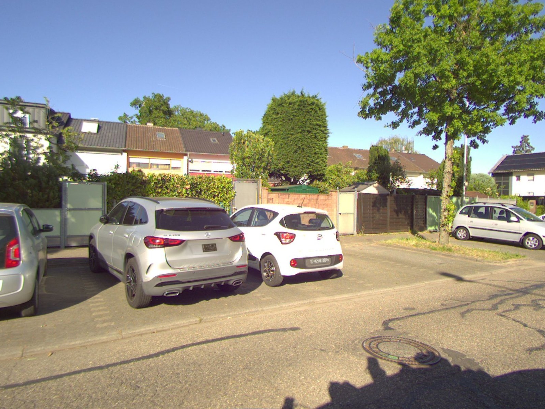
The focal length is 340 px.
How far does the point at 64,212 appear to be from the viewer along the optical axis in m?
9.08

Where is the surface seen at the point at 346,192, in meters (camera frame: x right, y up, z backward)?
(3.27, 0.51, -15.04)

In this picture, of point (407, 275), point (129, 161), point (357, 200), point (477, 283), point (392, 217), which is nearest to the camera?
point (477, 283)

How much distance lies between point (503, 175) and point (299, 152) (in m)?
45.9

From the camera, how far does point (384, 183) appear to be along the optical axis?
20.4 m

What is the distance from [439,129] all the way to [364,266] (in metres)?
5.71

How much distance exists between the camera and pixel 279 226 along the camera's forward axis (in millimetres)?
6262

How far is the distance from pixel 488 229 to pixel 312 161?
1011 cm

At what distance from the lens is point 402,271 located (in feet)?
26.2

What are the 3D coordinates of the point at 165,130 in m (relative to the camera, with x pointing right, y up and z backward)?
(-10.40, 6.87, -31.99)

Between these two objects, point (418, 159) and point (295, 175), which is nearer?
point (295, 175)

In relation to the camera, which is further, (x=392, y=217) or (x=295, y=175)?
(x=295, y=175)

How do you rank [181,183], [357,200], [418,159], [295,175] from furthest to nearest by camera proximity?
1. [418,159]
2. [295,175]
3. [357,200]
4. [181,183]

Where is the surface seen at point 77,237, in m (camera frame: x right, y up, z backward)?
(-5.56, -0.89, -9.26)

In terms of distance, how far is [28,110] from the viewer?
1437cm

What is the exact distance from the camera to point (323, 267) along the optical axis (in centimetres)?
657

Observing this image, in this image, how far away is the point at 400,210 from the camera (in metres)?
17.0

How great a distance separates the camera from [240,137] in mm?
16708

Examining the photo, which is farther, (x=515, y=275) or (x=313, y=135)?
(x=313, y=135)

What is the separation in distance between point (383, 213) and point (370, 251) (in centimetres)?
600

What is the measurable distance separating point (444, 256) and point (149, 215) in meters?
8.99

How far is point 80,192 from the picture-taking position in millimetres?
9311

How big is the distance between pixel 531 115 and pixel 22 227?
50.1 ft
